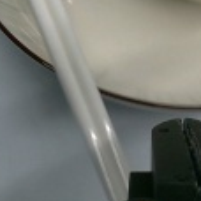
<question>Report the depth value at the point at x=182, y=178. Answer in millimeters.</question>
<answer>Around 77 millimeters.</answer>
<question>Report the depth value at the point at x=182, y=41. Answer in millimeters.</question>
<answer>Around 191 millimeters.</answer>
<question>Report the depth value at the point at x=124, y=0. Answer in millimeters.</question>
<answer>Around 202 millimeters.</answer>
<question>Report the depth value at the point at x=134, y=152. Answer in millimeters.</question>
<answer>Around 170 millimeters.</answer>
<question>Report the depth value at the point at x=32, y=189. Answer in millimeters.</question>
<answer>Around 160 millimeters.</answer>
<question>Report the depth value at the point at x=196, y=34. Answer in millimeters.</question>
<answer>Around 193 millimeters.</answer>
